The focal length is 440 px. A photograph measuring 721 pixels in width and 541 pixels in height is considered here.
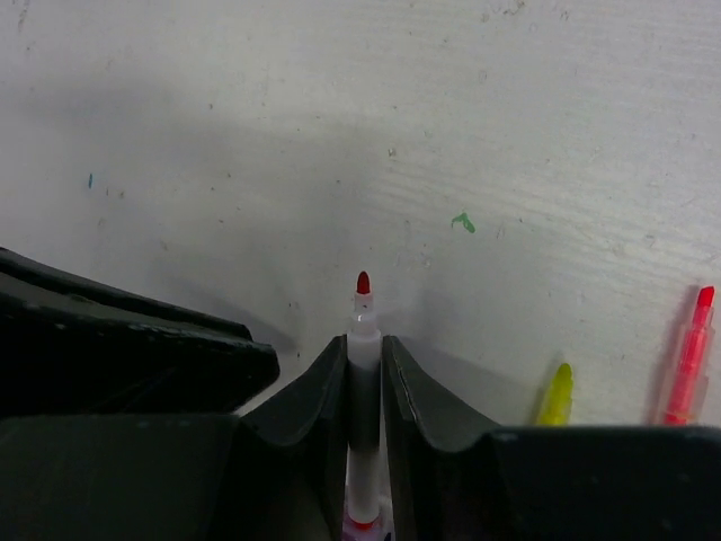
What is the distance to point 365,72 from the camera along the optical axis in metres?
0.151

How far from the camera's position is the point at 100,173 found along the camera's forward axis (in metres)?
0.187

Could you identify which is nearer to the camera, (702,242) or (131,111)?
(702,242)

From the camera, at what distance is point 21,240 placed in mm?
202

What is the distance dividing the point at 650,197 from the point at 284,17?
0.449 feet

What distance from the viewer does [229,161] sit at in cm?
16.8

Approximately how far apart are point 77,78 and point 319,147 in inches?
4.71

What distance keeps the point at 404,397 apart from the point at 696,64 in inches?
4.86

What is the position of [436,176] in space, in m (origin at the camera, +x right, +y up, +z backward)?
(0.022, 0.033, -0.145)

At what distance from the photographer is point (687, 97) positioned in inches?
4.87

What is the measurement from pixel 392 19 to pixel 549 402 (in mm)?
135

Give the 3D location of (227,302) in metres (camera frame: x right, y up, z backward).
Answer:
(-0.055, -0.010, -0.170)

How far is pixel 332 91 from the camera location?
6.09 inches

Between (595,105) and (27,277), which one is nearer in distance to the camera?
(27,277)

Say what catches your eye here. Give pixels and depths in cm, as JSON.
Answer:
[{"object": "pink pen", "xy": [687, 354], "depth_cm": 12.2}, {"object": "thin white pen", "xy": [362, 313], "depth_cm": 12.9}]

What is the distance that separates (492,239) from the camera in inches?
5.54

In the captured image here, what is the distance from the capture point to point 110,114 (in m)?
0.184

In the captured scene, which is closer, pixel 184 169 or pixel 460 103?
pixel 460 103
